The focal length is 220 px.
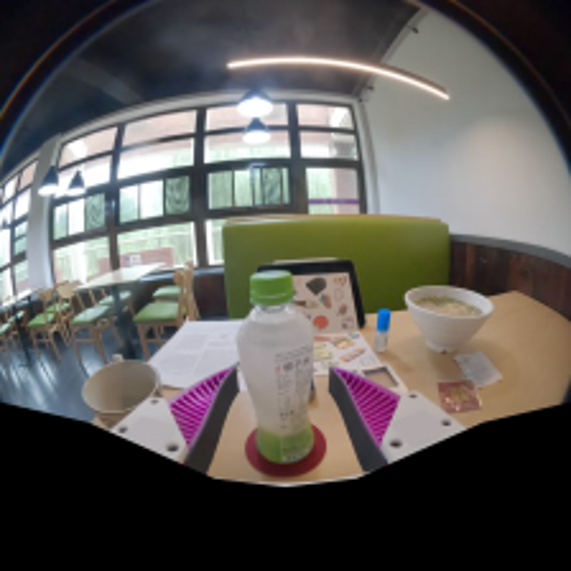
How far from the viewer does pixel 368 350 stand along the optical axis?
1.293ft

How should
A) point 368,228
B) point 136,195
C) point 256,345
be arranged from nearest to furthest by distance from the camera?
point 256,345
point 368,228
point 136,195

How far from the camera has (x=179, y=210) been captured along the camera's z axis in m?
2.598

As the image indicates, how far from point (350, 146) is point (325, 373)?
3304 mm

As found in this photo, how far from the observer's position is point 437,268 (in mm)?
1110

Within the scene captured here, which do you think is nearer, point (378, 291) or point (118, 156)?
point (378, 291)

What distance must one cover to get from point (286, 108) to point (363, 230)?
2.671 metres

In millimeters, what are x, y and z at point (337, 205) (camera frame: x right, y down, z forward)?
(719, -1100, 2901)

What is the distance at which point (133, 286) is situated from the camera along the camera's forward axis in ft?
8.028

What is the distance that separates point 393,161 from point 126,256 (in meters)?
3.673

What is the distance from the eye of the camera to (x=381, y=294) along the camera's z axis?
112.9 centimetres

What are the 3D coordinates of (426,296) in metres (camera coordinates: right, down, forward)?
(0.320, 0.028, 0.433)

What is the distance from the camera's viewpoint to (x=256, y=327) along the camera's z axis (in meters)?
0.146

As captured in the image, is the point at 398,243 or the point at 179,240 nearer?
the point at 398,243

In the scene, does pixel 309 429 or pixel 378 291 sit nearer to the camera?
pixel 309 429

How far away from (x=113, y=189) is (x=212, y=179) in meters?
1.586

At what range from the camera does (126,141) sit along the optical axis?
208.7cm

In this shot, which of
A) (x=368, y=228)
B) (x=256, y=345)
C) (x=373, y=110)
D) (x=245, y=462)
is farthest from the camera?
(x=373, y=110)

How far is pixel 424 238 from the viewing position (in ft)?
3.513

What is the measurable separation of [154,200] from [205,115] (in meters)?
1.399

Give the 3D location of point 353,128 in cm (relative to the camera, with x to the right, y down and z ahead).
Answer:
(99.5, -230.8, 258.9)

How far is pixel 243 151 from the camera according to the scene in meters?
2.558

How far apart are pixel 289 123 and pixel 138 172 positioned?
2.222 metres
